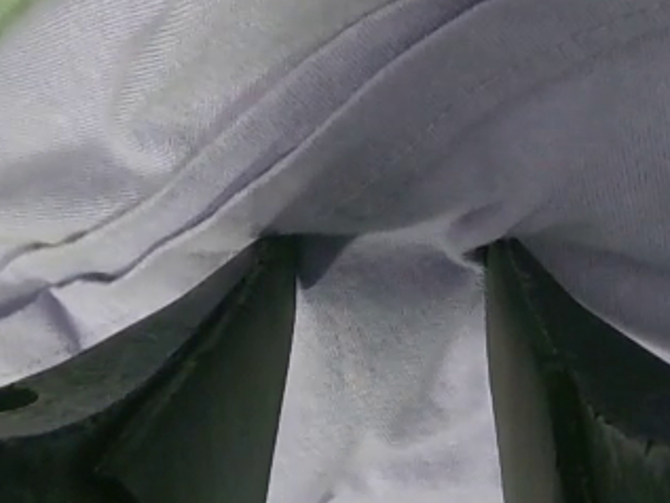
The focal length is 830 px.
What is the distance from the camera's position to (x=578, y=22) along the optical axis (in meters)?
0.116

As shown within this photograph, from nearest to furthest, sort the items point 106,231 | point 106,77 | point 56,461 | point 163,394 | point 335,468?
point 56,461 → point 163,394 → point 106,77 → point 106,231 → point 335,468

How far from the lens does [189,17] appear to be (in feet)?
0.455

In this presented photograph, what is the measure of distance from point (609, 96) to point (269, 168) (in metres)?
0.062

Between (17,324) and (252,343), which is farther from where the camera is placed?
(17,324)

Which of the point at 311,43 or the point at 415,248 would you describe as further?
the point at 415,248

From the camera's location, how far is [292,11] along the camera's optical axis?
0.132m

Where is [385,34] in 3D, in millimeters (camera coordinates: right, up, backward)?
(8, 34, -129)

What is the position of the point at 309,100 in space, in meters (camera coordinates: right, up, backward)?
(-0.004, 0.026, -0.140)

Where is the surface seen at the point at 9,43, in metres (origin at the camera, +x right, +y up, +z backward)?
(-0.060, 0.039, -0.156)

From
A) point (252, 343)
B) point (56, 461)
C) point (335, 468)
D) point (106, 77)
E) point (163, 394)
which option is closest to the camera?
point (56, 461)

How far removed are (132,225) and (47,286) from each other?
0.030 metres

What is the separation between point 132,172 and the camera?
6.47 inches

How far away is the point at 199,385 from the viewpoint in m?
0.093

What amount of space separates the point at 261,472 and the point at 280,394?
0.017 meters

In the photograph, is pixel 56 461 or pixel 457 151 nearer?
pixel 56 461

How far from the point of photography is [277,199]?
15.6cm

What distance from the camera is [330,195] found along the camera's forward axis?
0.152 m

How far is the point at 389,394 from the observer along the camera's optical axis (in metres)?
0.180

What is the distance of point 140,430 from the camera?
2.96 inches

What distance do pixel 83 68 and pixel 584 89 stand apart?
0.297ft

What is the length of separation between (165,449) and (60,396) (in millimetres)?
11

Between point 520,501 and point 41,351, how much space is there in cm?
13.1
